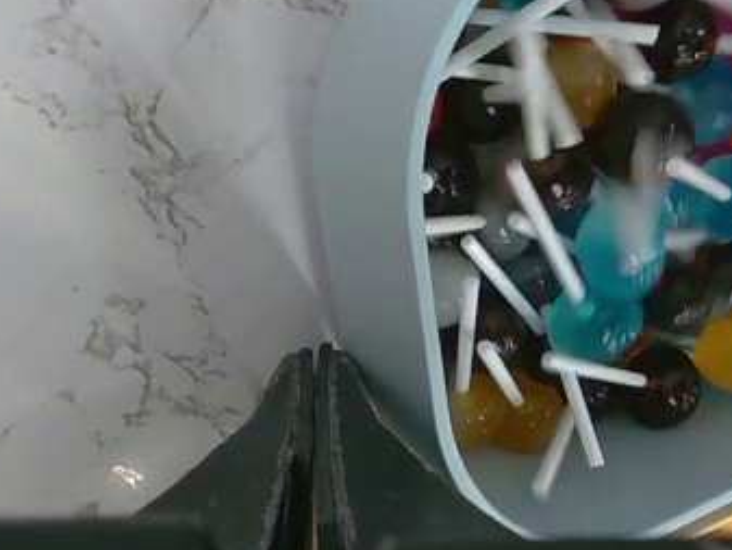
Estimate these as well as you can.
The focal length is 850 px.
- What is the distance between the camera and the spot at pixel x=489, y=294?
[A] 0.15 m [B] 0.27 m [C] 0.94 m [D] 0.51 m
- A
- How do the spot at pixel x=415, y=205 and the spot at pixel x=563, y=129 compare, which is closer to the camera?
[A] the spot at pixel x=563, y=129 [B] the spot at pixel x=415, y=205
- B
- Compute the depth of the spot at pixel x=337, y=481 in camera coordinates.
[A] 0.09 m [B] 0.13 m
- A
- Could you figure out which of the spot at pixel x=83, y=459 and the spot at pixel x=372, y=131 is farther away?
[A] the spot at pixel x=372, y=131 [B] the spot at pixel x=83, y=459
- B
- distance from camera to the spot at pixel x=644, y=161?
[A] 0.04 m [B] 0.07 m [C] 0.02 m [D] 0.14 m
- D
